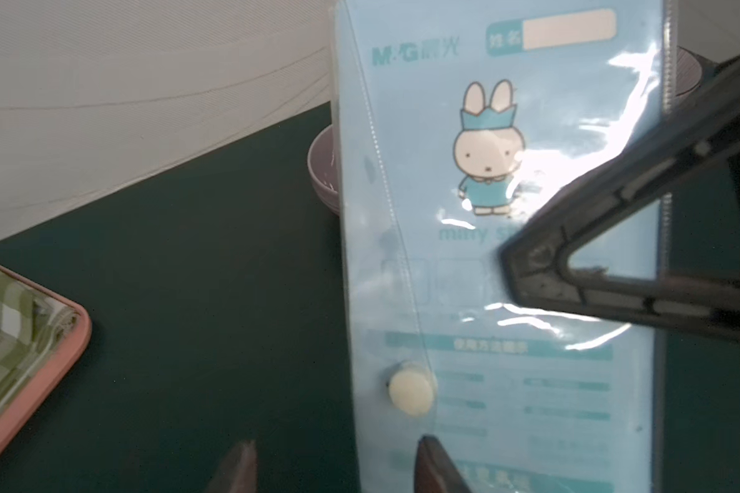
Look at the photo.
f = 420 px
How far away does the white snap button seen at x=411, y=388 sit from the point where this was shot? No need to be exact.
approx. 12 centimetres

